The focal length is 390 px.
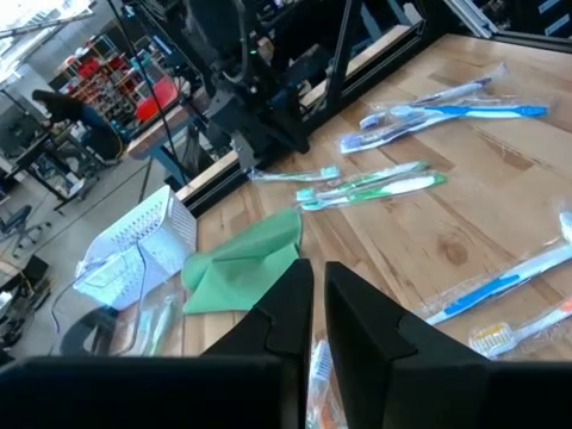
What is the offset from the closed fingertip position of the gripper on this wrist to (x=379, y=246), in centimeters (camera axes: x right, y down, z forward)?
(8.8, 1.3, 29.3)

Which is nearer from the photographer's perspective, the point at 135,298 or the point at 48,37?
the point at 135,298

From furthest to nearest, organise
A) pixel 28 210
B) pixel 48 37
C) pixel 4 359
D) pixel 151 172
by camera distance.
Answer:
1. pixel 28 210
2. pixel 48 37
3. pixel 151 172
4. pixel 4 359

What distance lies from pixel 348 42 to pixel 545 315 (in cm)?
51.8

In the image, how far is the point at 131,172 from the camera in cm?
495.0

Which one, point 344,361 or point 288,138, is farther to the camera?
point 288,138

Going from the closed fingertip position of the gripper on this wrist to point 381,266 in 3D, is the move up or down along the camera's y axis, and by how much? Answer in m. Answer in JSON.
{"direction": "down", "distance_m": 0.031}

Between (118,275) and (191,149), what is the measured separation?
67.17 inches

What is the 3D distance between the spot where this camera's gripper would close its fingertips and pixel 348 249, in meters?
0.325

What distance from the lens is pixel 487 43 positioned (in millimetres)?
554

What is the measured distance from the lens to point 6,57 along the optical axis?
15.410ft

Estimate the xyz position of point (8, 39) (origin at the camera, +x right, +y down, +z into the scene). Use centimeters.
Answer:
(-337.9, -213.1, 466.4)

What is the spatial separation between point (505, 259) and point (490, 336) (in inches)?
2.79

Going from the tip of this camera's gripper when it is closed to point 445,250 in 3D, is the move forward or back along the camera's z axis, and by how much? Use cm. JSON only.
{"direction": "forward", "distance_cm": 24.0}

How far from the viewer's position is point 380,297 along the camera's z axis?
0.081 m

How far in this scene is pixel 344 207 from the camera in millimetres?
484

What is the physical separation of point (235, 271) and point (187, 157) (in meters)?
1.657

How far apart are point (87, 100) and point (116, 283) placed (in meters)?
5.489

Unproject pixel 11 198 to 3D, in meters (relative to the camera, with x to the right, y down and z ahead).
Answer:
(-3.723, -0.219, 5.174)

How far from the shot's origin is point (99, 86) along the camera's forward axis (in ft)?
17.203

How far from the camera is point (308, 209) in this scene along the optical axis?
0.526 metres

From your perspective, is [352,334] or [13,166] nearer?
[352,334]

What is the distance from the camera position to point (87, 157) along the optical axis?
5.461m

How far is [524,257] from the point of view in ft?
0.980

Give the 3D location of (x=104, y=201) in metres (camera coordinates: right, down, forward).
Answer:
(-2.229, -0.154, 4.716)

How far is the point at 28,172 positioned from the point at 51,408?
623.1cm

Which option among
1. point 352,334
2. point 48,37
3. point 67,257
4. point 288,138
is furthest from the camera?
point 48,37
